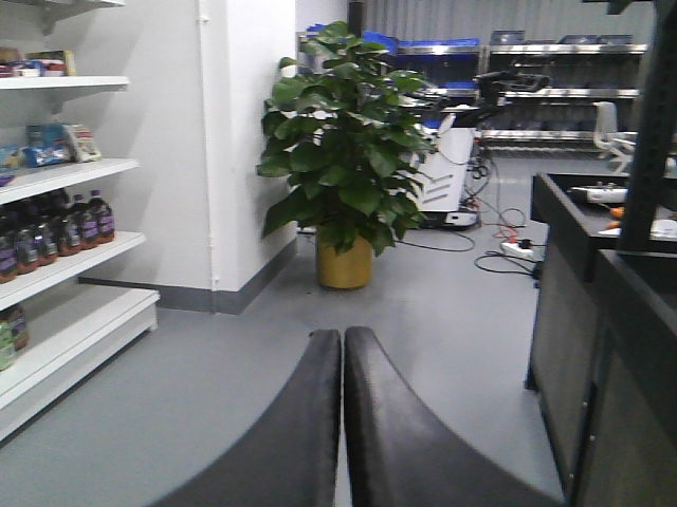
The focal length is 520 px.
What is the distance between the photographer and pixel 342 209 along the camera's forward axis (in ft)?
8.303

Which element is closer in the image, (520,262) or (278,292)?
(278,292)

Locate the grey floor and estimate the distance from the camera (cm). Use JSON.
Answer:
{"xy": [213, 381], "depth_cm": 189.3}

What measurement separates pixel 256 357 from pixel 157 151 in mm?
1002

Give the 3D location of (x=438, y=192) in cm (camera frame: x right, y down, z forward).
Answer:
(74.5, -32.3, 381.2)

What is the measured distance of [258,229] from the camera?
2.596 m

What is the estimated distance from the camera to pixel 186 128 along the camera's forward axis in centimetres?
223.9

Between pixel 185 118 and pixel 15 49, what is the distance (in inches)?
25.03

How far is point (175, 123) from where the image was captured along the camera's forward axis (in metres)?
2.246

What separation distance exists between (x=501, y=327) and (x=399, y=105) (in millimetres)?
1168

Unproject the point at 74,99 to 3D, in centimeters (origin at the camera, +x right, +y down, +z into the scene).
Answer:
(-115.1, -60.7, 233.1)

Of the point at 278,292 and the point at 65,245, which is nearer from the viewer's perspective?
the point at 65,245

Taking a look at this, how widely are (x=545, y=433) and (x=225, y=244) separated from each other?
1470mm

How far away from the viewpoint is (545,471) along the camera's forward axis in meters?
1.484

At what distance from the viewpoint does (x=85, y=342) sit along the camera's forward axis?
1.852 m

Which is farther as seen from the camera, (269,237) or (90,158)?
(269,237)

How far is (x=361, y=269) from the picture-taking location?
8.856 feet

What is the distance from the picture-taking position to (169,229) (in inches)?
94.62
